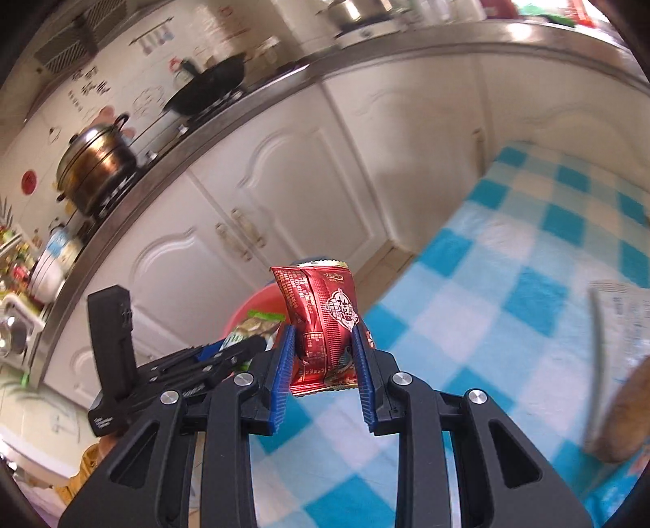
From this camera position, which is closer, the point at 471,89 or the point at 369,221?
the point at 471,89

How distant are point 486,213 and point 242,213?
1.707ft

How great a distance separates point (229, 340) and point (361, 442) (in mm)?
153

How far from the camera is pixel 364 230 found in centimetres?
85.5

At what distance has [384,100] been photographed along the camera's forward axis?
17.98 inches

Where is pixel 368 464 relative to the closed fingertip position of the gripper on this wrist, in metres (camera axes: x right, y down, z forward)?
(0.029, 0.104, 0.009)

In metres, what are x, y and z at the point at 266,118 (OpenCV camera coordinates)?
(-0.144, -0.357, 0.507)

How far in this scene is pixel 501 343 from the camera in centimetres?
15.2

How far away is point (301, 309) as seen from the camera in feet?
0.384

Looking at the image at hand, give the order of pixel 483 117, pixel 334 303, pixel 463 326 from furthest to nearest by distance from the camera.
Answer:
1. pixel 483 117
2. pixel 463 326
3. pixel 334 303

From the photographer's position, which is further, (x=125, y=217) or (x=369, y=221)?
(x=369, y=221)

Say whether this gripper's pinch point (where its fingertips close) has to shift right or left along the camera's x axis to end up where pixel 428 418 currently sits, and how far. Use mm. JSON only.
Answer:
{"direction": "right", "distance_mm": 26}

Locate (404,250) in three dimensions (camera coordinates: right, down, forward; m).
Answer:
(0.311, -0.074, 0.979)

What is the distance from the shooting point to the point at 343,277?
135 mm

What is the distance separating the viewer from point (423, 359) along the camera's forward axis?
175mm

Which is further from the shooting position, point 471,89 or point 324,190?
point 324,190

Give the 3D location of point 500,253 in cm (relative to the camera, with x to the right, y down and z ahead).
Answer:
(16.7, -1.5, 19.9)

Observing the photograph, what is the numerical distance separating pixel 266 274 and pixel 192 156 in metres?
0.376

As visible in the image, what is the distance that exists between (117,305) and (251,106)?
49.8 centimetres

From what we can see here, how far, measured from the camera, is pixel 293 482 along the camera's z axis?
14.4 cm

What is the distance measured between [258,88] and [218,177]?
0.229 metres

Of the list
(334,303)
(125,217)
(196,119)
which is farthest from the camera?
(196,119)

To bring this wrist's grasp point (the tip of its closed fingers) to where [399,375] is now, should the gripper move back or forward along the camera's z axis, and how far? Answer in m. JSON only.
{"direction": "back", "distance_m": 0.054}

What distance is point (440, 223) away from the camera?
2.139ft

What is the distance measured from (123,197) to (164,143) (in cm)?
56.6

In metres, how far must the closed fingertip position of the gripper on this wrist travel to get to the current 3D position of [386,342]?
0.088

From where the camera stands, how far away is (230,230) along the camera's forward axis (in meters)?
0.577
